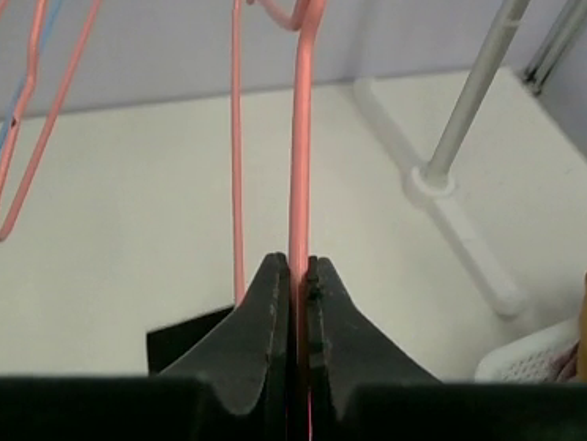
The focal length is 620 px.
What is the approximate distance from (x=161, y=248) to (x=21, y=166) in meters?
0.18

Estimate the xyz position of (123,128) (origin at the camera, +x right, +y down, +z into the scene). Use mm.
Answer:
(-198, -107, 721)

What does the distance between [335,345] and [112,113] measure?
696 millimetres

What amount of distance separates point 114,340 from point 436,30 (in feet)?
1.93

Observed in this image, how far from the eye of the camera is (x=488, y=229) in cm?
73.6

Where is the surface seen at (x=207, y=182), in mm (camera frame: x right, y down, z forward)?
(-97, -43, 697)

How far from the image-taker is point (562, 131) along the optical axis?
978mm

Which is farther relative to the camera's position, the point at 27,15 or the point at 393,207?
the point at 393,207

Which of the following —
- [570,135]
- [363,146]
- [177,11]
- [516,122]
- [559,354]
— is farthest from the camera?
[570,135]

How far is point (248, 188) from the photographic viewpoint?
702 mm

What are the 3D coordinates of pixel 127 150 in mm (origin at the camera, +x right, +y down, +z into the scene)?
(-189, -79, 702)

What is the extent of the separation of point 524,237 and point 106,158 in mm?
501

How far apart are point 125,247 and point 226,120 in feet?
0.72

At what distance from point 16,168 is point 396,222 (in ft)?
1.39

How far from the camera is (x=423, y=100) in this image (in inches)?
34.30

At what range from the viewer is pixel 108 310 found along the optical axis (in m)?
0.58

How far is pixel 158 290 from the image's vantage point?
1.978ft

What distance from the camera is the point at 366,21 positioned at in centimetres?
78.0

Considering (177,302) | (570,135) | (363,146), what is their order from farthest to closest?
(570,135), (363,146), (177,302)

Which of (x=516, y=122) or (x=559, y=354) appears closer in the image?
(x=559, y=354)

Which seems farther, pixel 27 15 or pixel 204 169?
pixel 204 169

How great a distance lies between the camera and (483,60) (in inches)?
23.19

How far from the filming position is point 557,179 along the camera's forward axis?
821mm
